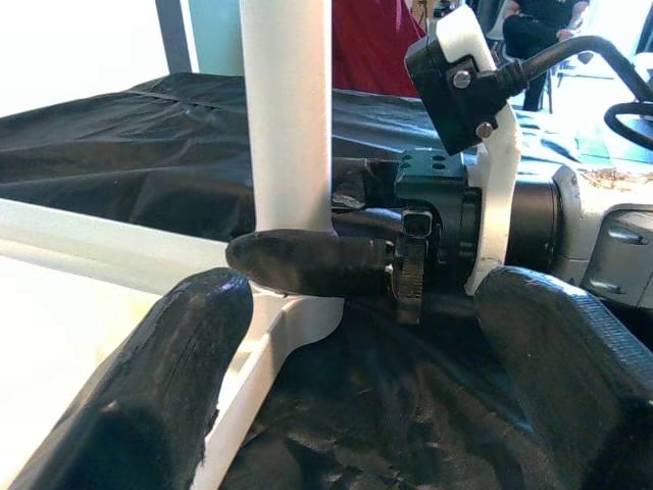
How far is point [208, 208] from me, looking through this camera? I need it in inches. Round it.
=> It's about 12 in away.
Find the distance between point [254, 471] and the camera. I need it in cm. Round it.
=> 16 cm.
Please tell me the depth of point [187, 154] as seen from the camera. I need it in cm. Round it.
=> The depth is 42 cm.
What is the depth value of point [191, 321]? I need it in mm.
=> Maybe 72 mm.
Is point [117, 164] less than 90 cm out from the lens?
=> yes
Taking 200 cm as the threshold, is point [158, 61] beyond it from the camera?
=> no
